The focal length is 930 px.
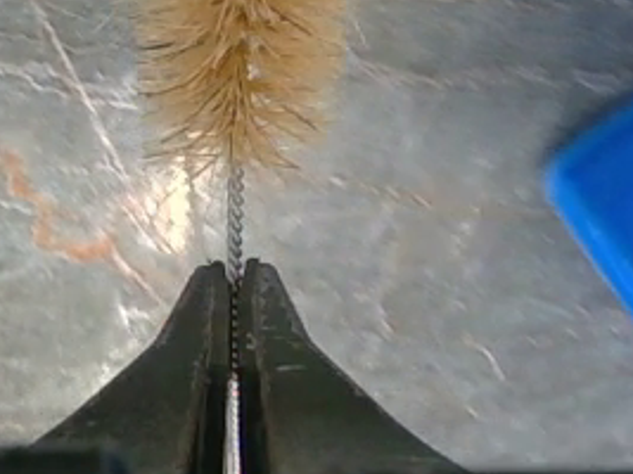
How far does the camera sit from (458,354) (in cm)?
22.4

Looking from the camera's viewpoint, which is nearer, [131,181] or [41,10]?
[41,10]

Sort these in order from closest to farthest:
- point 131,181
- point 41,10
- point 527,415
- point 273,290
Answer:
point 273,290 → point 41,10 → point 131,181 → point 527,415

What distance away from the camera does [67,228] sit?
18.4 centimetres

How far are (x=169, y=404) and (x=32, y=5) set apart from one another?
94mm

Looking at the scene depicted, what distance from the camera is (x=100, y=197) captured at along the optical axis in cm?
18.1

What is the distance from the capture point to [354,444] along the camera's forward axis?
8.1 centimetres

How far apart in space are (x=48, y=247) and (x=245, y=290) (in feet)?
0.232

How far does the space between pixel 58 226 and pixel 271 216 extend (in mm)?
43

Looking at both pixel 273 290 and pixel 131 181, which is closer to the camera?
pixel 273 290

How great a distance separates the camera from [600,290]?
0.729 ft

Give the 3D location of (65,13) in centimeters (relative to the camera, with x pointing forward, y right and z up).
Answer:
(15.9, -4.4, 3.9)

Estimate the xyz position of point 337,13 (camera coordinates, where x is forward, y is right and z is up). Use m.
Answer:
(0.169, 0.004, 0.041)

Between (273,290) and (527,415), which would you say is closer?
(273,290)

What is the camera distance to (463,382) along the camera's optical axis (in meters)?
0.230

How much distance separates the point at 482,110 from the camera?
0.616 ft

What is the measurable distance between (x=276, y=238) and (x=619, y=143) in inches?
2.79

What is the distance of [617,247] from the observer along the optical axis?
0.174 metres

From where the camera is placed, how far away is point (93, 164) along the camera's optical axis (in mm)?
177

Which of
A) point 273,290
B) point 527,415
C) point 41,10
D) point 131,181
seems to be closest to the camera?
point 273,290

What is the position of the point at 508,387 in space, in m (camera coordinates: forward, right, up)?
(0.234, 0.046, -0.036)

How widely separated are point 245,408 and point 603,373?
0.545ft

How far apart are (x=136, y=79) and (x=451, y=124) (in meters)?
0.064
